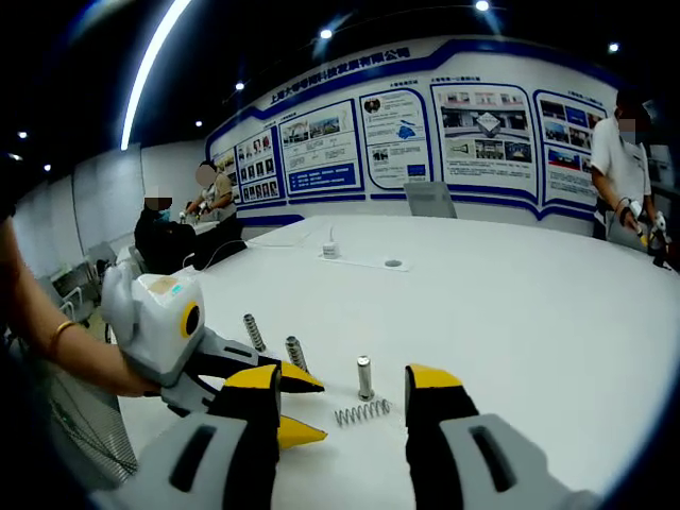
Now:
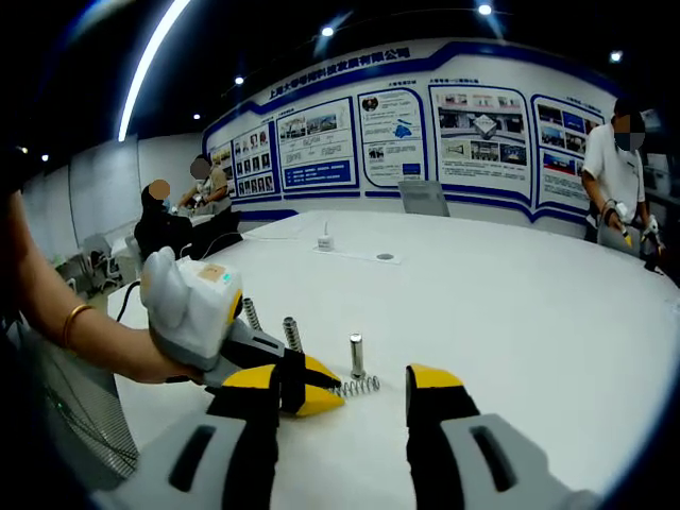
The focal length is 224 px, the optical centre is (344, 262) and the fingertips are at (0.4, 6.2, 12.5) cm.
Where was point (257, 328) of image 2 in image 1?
[259, 344]
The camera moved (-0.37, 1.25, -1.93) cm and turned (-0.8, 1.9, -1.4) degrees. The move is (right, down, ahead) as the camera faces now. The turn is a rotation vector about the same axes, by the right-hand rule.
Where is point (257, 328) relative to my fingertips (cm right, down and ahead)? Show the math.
Match in image 1: (259, 344)
Lens distortion: too large to triangulate
Estimated depth ≈ 29.6 cm
Right of the camera ≈ -12.5 cm
Down from the camera ≈ 9.6 cm
Offset = (right, down, depth) − fingertips = (-12.5, 9.6, 29.6) − (0.4, 6.2, 12.5) = (-12.9, 3.4, 17.1) cm
Between the fingers? no
